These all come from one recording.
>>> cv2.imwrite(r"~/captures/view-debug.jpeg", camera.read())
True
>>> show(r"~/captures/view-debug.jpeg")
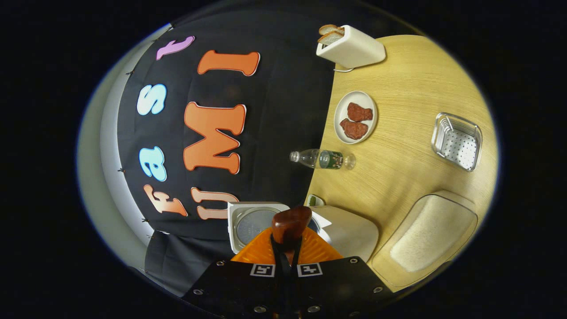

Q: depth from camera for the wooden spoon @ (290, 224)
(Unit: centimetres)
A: 9.6
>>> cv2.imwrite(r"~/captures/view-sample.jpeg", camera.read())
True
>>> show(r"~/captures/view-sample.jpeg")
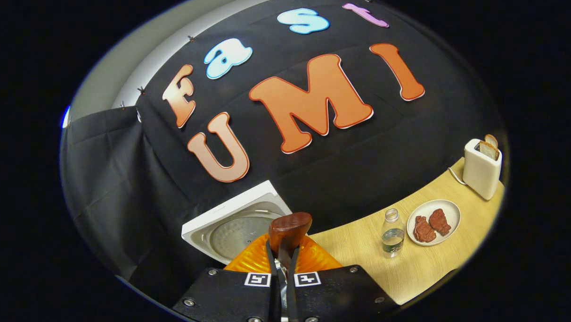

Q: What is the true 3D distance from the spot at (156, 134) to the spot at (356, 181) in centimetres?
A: 117.8
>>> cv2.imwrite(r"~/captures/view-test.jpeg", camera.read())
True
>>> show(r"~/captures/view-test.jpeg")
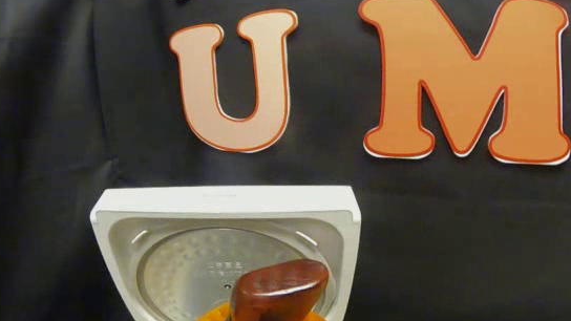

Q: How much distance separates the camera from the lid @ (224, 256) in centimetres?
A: 28.5
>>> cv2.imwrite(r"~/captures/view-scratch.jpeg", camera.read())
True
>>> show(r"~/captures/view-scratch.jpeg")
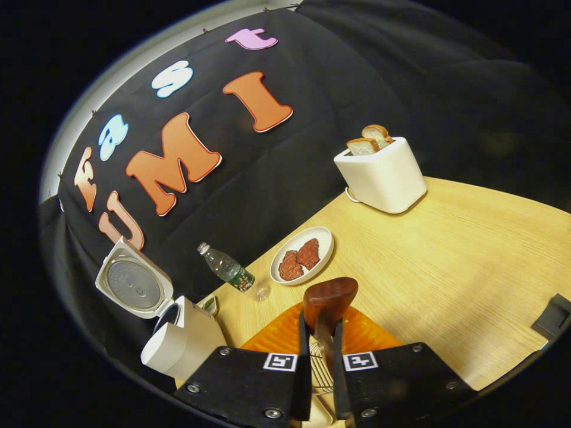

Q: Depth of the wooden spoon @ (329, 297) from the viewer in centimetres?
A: 9.5
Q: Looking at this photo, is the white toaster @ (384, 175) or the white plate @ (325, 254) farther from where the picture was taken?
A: white plate
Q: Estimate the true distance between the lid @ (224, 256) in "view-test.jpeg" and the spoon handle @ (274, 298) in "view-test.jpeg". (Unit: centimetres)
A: 19.9
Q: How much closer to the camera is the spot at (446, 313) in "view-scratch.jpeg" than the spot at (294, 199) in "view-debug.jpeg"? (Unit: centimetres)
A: 71.4
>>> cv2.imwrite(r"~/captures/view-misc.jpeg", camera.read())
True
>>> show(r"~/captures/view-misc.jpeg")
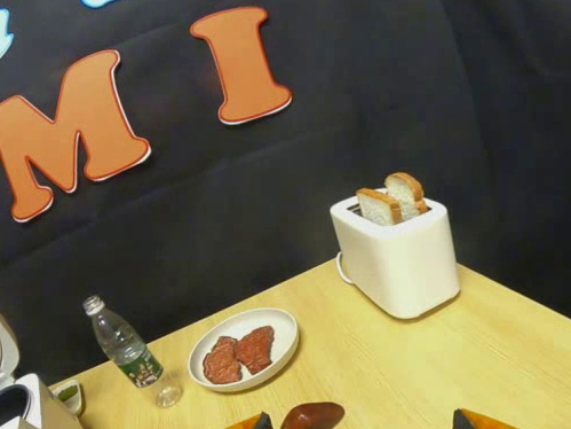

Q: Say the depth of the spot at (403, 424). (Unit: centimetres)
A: 30.6
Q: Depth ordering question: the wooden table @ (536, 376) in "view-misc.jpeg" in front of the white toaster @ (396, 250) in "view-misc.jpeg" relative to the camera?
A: Yep.
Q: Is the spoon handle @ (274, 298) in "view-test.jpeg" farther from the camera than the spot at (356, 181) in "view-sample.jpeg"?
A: Nope.
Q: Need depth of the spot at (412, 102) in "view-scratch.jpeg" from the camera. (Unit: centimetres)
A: 53.5
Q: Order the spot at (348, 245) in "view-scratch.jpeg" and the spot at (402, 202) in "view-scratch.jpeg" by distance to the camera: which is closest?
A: spot at (402, 202) in "view-scratch.jpeg"
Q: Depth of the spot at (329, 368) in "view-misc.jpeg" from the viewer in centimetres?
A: 44.7
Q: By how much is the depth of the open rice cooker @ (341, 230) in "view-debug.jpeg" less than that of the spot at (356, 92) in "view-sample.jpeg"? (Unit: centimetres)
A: 20.9
